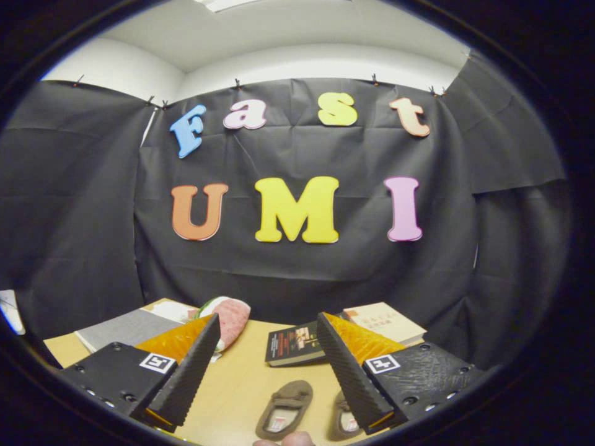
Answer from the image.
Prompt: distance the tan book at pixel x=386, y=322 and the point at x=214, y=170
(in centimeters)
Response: 103.2 cm

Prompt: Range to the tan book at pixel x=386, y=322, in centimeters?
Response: 47.3 cm

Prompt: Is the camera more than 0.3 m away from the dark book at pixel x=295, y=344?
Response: Yes

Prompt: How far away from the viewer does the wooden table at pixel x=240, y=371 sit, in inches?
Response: 14.9 in

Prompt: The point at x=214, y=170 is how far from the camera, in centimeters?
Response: 91.3 cm

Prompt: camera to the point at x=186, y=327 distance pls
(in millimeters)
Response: 104 mm

